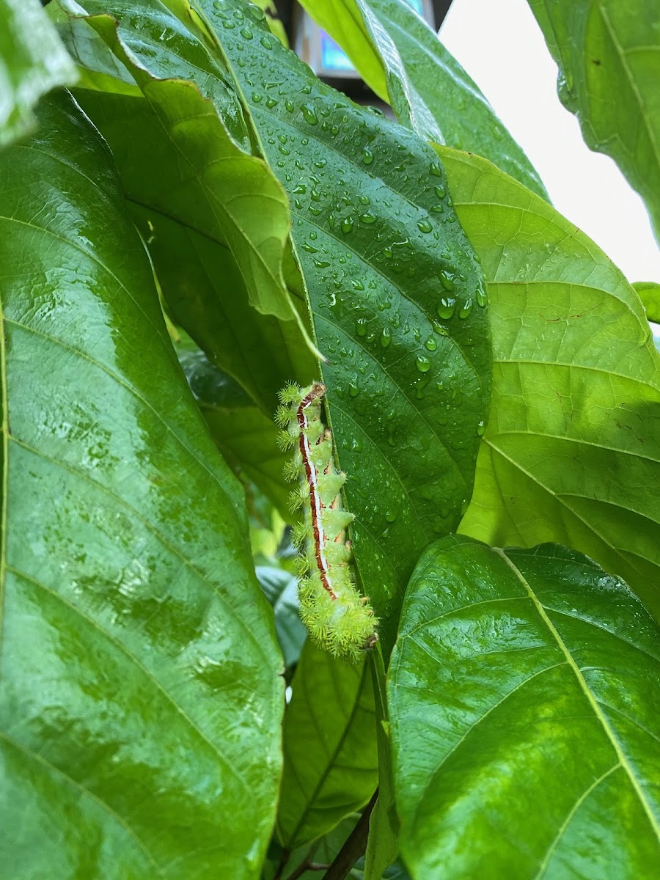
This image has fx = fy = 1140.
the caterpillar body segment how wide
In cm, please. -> 1.3 cm
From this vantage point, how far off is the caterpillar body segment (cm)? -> 25.0 cm
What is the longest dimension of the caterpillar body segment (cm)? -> 6.0 cm
